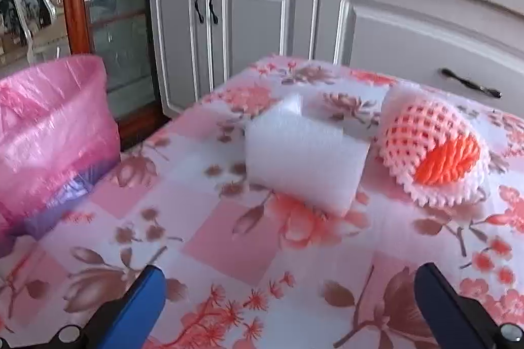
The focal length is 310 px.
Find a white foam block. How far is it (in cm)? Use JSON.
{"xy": [305, 155], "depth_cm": 20.3}
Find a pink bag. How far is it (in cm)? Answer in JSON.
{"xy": [23, 153], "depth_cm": 15.7}
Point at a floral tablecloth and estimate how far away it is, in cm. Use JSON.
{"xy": [241, 305], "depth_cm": 16.4}
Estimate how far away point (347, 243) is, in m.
0.201
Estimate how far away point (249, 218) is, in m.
0.215
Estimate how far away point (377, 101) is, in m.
0.375
